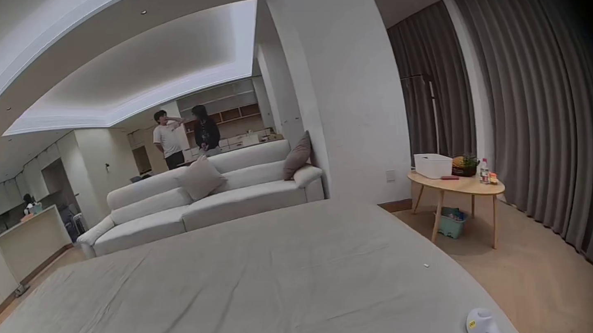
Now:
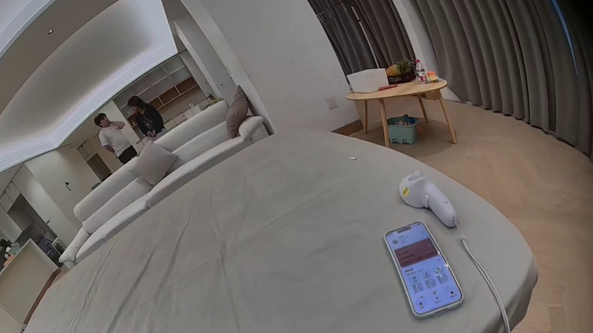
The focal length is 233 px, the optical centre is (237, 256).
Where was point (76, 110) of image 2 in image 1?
[138, 98]
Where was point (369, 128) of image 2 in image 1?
[418, 210]
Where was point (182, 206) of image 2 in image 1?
[235, 247]
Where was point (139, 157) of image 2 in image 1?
[188, 168]
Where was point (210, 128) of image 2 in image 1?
[266, 163]
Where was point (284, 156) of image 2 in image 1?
[354, 233]
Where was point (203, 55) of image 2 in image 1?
[277, 87]
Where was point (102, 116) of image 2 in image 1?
[162, 113]
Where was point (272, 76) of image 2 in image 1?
[345, 133]
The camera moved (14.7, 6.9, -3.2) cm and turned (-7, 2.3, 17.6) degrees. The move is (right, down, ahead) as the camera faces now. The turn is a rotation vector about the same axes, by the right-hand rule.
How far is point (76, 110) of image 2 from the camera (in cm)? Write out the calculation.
In image 1: (138, 98)
Lens distortion: too large to triangulate
Depth by eye ≈ 403.1 cm
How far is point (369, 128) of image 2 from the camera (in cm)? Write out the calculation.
In image 1: (418, 210)
Lens distortion: too large to triangulate
Depth by eye ≈ 168.4 cm
